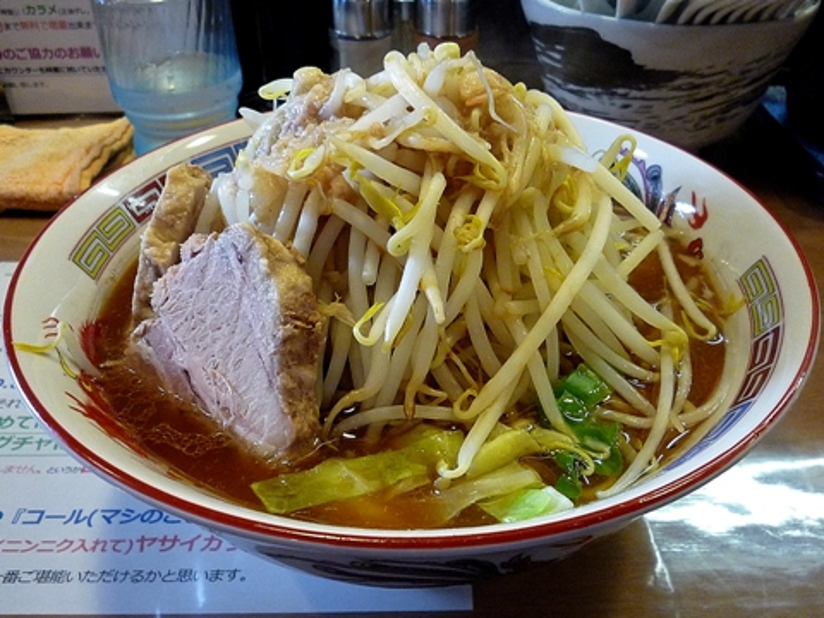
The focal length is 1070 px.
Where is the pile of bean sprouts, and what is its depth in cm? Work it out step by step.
Position in the image: (466, 253)
Opposite edges: (263, 91), (699, 421)
Apparent span = √((699 − 263)² + (421 − 91)²) = 547 px
Physical span ≈ 14.3 cm
Distance = focal length × physical span ÷ apparent span = 1070 × 14.3 ÷ 547 = 28.0 cm
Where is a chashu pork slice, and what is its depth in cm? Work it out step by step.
Position in the image: (239, 339)
Opposite edges: (198, 236), (289, 457)
Apparent span = √((289 − 198)² + (457 − 236)²) = 239 px
Physical span ≈ 6.0 cm
Distance = focal length × physical span ÷ apparent span = 1070 × 6.0 ÷ 239 = 26.9 cm
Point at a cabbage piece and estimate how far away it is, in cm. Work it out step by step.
Position in the image: (359, 474)
Opposite edges: (261, 500), (459, 447)
Apparent span = √((459 − 261)² + (500 − 447)²) = 205 px
Physical span ≈ 5.0 cm
Distance = focal length × physical span ÷ apparent span = 1070 × 5.0 ÷ 205 = 26.1 cm
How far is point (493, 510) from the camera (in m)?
0.259
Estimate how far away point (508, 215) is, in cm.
28.4
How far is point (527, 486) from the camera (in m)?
0.261
